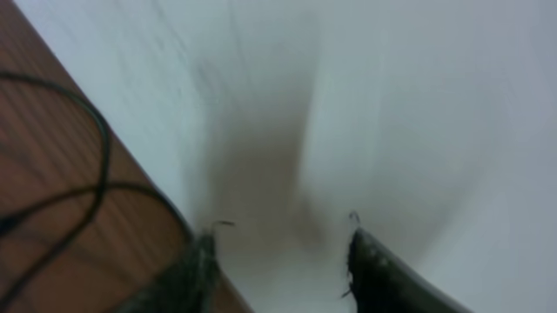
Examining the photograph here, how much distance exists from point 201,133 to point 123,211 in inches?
3.95

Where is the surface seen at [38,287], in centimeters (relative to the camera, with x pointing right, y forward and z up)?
(-17.1, 20.2, -9.6)

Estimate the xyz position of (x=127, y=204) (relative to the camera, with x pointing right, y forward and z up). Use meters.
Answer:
(-0.135, 0.256, -0.045)

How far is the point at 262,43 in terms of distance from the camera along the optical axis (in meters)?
0.25

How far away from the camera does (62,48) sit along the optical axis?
230mm

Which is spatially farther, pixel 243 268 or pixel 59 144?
pixel 243 268

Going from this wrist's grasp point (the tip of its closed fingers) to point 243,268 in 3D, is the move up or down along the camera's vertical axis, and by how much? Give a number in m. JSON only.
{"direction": "down", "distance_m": 0.083}

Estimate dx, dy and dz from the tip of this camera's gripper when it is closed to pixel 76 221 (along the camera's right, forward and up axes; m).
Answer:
(-0.161, 0.131, -0.019)

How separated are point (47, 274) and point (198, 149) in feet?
0.47

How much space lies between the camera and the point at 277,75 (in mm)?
252

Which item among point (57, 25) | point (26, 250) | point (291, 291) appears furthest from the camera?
point (291, 291)

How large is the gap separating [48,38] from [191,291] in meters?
0.26

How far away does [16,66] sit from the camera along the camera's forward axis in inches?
8.68

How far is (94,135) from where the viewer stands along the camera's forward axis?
0.25 meters

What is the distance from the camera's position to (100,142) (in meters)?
0.25

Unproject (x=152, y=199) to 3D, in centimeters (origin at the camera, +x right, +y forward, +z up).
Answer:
(-11.9, 27.2, -4.3)

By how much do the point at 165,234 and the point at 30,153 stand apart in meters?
0.13

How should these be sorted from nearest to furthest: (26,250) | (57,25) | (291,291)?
(26,250)
(57,25)
(291,291)

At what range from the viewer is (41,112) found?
0.738 feet

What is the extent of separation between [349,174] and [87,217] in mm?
231

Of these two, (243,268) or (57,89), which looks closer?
(57,89)

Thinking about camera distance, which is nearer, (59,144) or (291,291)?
(59,144)

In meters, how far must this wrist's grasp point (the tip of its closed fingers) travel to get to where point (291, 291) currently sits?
0.21

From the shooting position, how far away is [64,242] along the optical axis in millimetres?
217

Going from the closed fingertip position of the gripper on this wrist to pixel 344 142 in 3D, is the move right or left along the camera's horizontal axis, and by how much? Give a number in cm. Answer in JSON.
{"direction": "right", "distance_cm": 6.4}

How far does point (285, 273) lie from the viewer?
0.28 metres

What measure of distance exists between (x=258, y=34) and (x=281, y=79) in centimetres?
4.4
